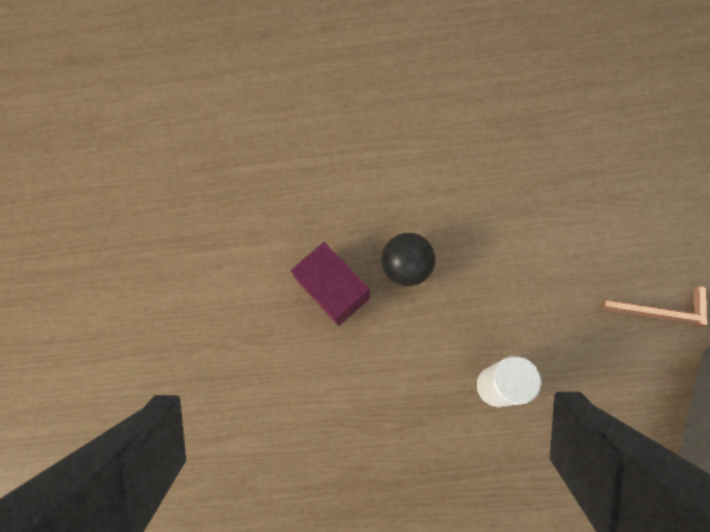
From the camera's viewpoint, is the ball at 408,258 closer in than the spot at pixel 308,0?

Yes

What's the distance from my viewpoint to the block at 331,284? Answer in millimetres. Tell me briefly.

The depth is 343 mm.

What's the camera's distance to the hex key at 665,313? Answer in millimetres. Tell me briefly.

The depth is 341 mm.

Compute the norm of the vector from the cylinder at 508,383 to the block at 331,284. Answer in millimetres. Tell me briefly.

136 mm or so.

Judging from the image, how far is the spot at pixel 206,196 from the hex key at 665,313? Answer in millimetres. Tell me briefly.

Straight line: 364 mm.

